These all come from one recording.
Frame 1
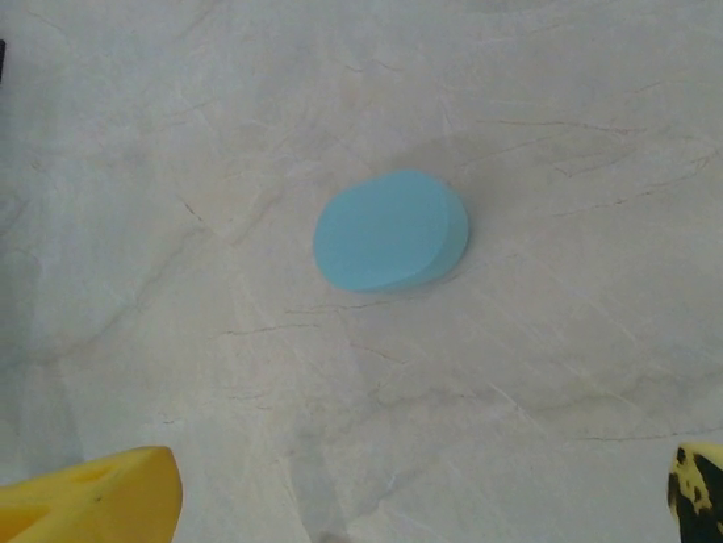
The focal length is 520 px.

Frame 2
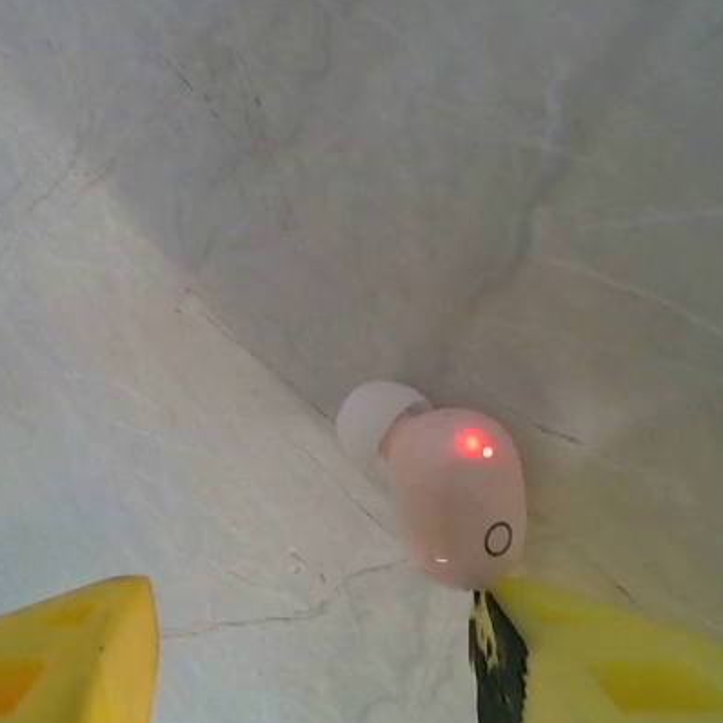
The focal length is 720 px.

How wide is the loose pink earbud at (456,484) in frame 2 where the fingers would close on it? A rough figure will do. Around 2 cm.
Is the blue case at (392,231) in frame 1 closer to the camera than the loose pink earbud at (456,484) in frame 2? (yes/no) No.
